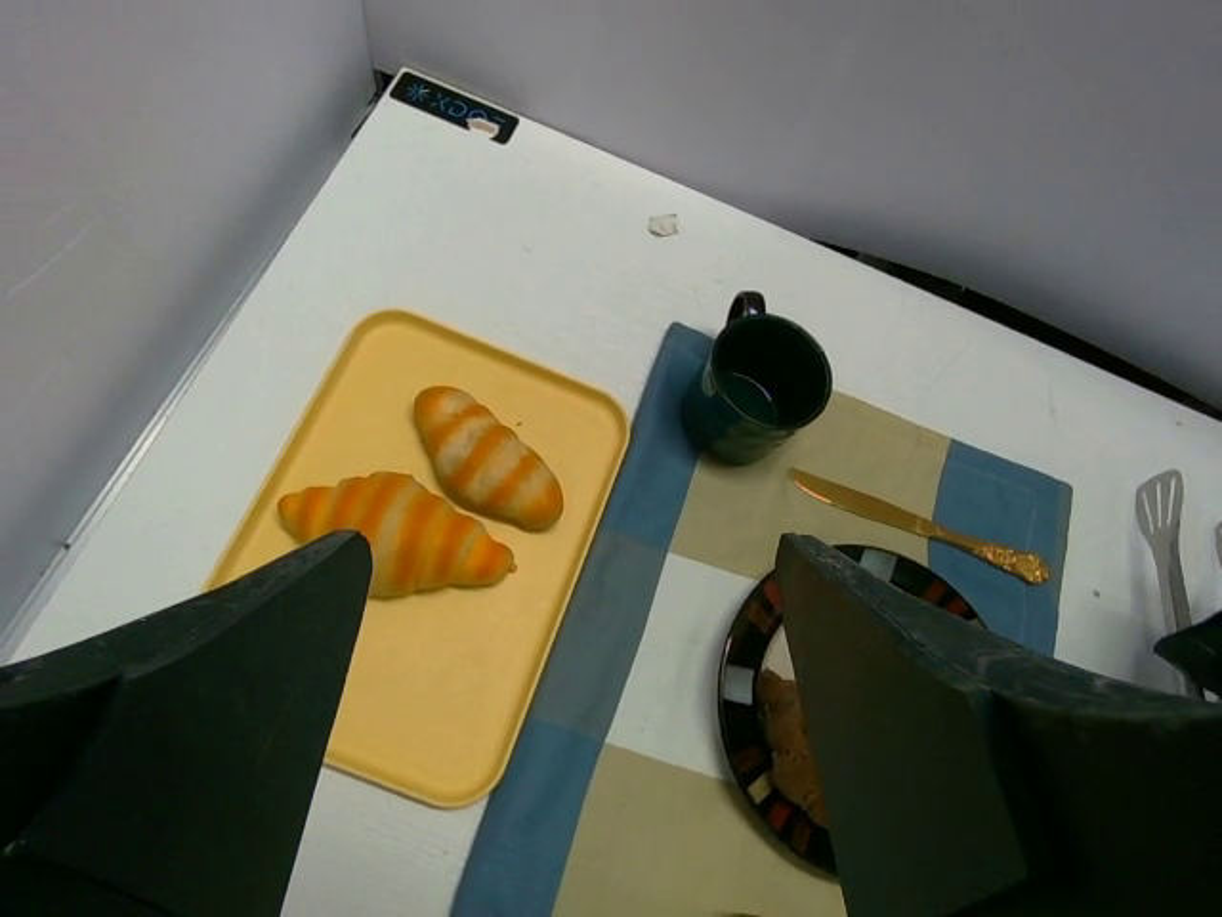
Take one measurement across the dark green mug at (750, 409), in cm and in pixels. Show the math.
True size: about 11.4 cm
Endpoints: (723, 461), (795, 323)
Apparent size = sqrt((795 - 723)^2 + (461 - 323)^2) = 156 px
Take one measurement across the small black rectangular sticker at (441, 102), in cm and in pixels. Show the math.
True size: about 11.1 cm
Endpoints: (396, 83), (512, 132)
Apparent size = sqrt((512 - 396)^2 + (132 - 83)^2) = 126 px
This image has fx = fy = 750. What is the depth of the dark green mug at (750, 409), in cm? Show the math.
Depth = focal length * true size / apparent size = 750 * 11.4 / 156 = 54.8 cm
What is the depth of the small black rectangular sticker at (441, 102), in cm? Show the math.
Depth = focal length * true size / apparent size = 750 * 11.1 / 126 = 66.1 cm
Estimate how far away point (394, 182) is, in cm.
61.9
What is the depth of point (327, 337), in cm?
56.2
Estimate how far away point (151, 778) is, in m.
0.08
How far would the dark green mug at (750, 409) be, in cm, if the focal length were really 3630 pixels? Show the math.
Depth = focal length * true size / apparent size = 3630 * 11.4 / 156 = 265.3 cm
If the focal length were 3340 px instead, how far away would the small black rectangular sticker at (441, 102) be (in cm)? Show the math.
Depth = focal length * true size / apparent size = 3340 * 11.1 / 126 = 294.2 cm
